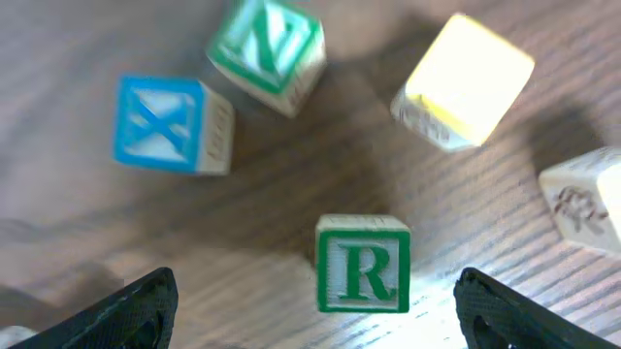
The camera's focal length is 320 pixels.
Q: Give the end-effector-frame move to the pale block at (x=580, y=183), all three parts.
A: right: 9.0 centimeters / up: 2.4 centimeters / forward: 2.1 centimeters
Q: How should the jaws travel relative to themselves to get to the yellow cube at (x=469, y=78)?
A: right: 4.9 centimeters / up: 5.7 centimeters / forward: 2.9 centimeters
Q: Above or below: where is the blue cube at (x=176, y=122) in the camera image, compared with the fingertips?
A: above
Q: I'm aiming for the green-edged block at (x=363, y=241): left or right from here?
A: right
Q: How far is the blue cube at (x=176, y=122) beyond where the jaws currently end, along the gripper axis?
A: 3.1 centimeters
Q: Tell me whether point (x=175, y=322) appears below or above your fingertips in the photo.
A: below
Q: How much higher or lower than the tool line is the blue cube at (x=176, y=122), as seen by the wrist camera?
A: up: 4.2 centimeters
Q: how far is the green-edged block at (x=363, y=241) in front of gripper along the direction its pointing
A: 1.0 centimeters
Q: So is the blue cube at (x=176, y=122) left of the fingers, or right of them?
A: left
